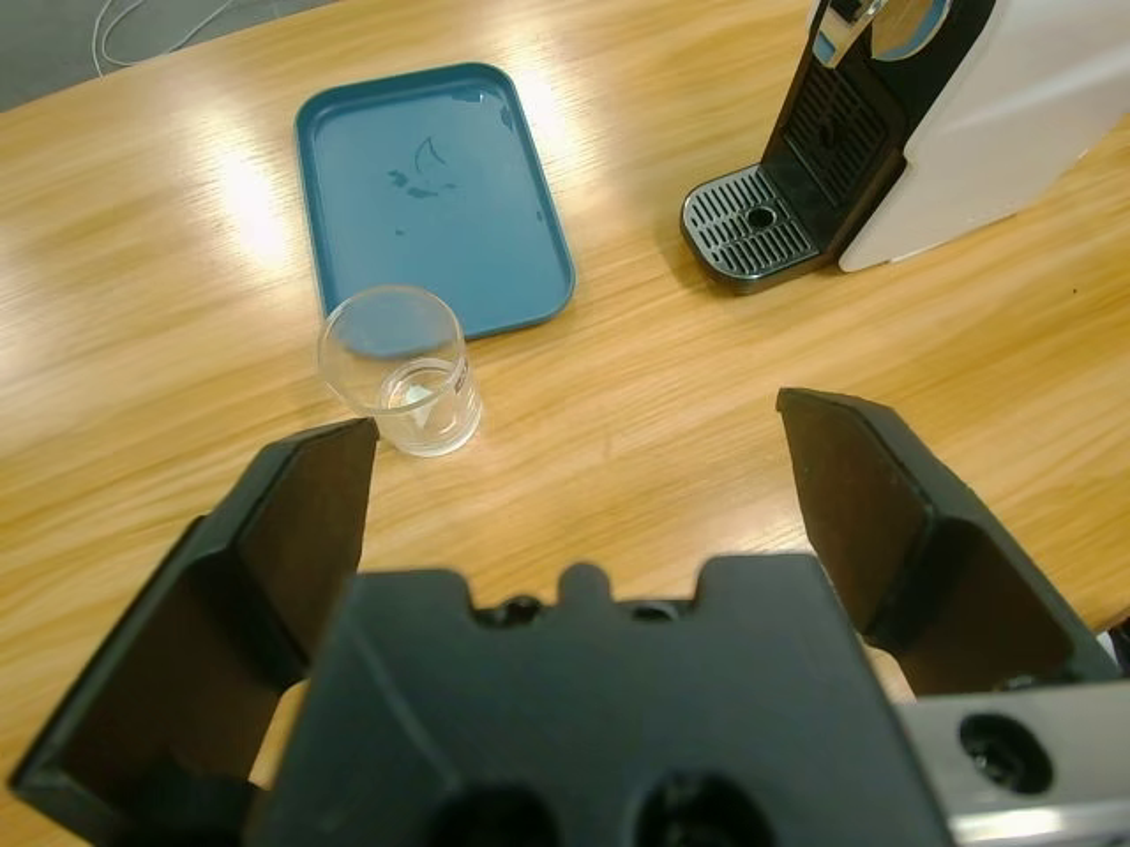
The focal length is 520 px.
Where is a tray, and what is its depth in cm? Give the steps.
Position in the image: (426, 189)
Edges: (312, 229), (546, 186)
Apparent span = √((546 − 312)² + (229 − 186)²) = 238 px
Actual span ≈ 17.1 cm
Depth = focal length × actual span ÷ apparent span = 520 × 17.1 ÷ 238 = 37.4 cm
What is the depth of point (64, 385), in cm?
33.8
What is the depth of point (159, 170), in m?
0.390
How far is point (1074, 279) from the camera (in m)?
0.382
